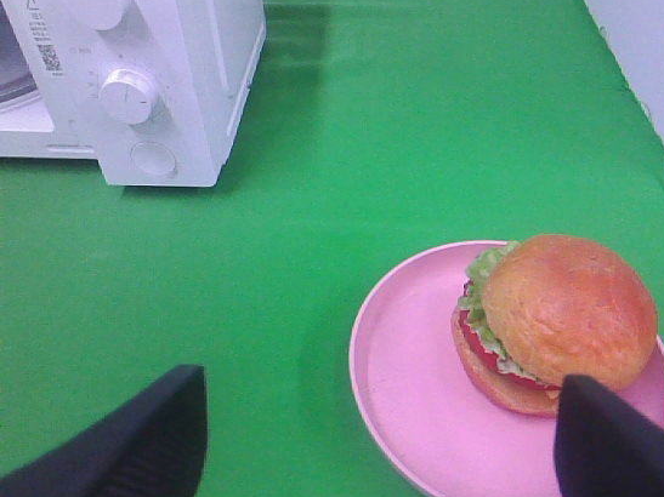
With respect to the TCP, which is closer, the pink plate at x=413, y=398 or the burger at x=557, y=320?
The burger.
